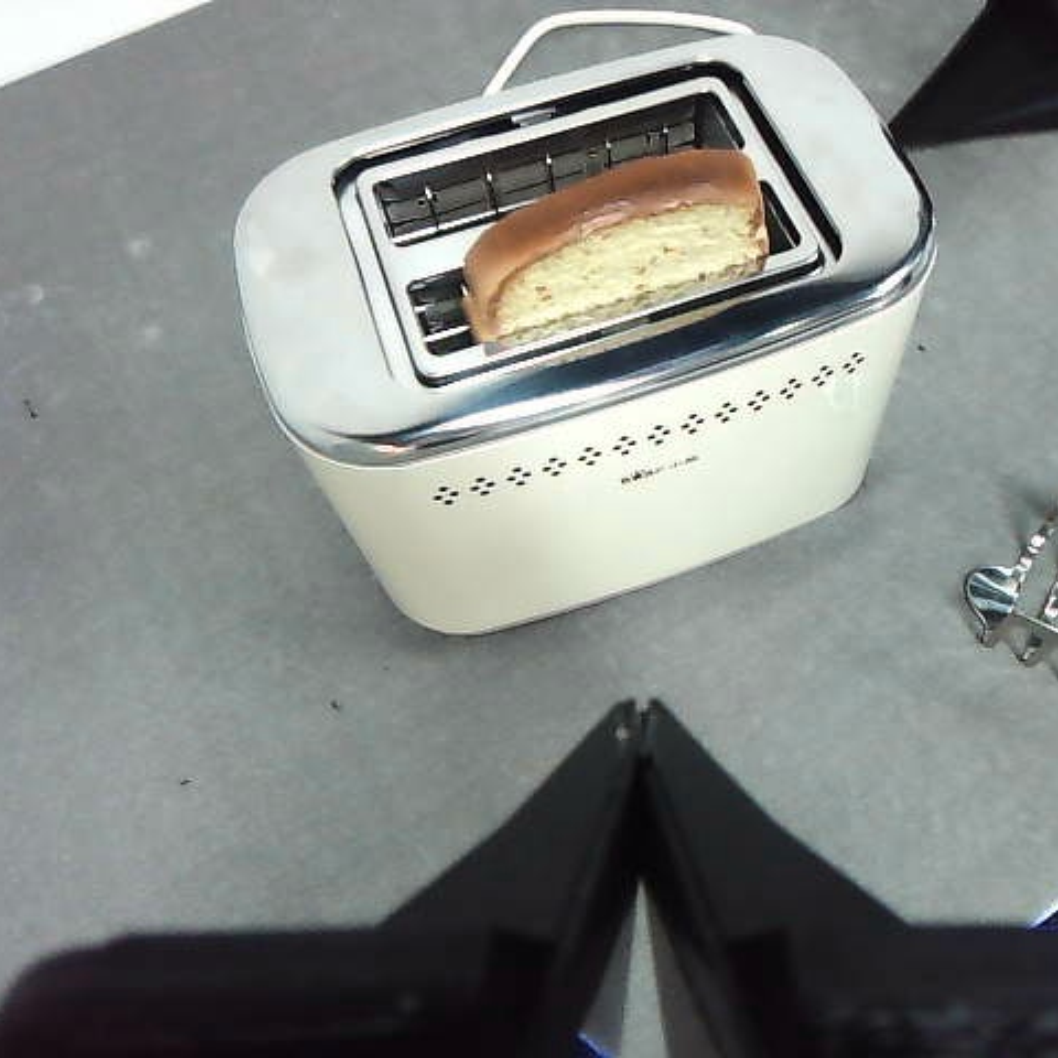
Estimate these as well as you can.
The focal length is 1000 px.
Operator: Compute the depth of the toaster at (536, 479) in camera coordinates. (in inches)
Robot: 14.0 inches
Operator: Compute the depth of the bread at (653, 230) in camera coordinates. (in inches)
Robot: 12.5 inches
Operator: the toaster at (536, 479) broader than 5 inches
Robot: yes
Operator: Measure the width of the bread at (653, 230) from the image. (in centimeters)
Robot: 4.5 centimeters
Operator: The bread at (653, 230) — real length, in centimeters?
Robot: 9.7 centimeters
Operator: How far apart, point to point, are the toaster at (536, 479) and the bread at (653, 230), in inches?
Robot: 3.8 inches
